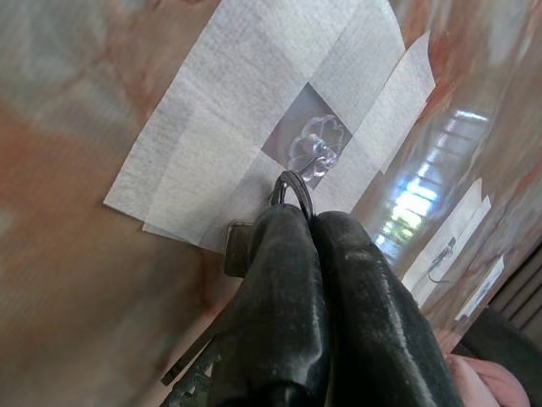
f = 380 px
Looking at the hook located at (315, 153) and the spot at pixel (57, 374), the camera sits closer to the spot at pixel (57, 374).
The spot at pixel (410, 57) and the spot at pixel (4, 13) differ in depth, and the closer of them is the spot at pixel (4, 13).
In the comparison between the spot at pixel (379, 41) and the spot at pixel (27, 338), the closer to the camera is the spot at pixel (27, 338).
